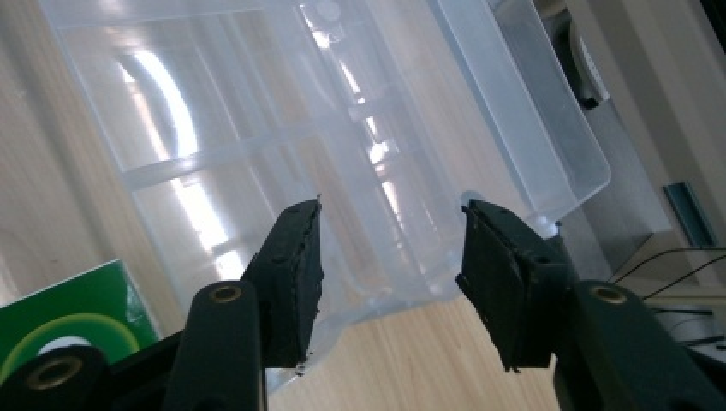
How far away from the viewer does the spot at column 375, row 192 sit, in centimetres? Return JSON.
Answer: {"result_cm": 36.5}
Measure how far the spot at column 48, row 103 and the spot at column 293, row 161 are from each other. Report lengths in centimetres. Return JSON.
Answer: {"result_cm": 17.9}
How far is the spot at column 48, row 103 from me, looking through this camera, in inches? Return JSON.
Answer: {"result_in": 10.3}
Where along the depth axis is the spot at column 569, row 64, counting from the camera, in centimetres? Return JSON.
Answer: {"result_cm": 161.6}
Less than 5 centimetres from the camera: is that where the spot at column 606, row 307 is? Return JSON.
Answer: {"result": false}
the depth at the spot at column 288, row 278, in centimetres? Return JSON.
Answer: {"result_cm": 7.4}
